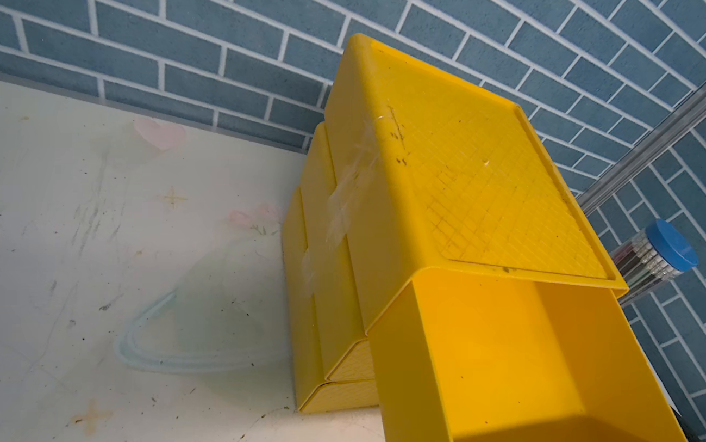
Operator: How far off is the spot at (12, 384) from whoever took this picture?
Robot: Roughly 27.2 cm
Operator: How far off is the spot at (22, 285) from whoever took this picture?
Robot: Roughly 31.6 cm
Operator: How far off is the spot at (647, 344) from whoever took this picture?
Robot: Roughly 65.4 cm
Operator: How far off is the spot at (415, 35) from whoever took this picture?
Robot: Roughly 49.9 cm
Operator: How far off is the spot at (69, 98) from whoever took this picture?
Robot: Roughly 47.6 cm
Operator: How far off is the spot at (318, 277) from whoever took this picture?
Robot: Roughly 30.6 cm
